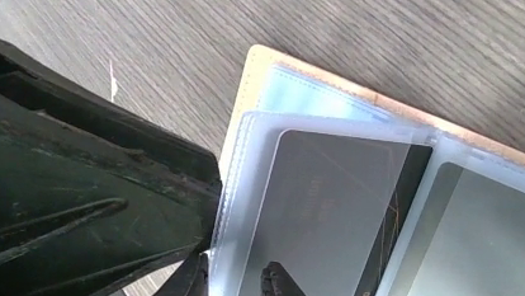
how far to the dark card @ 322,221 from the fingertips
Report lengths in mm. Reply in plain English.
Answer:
From the fingertips, the distance to the dark card @ 322,221 comes to 30 millimeters.
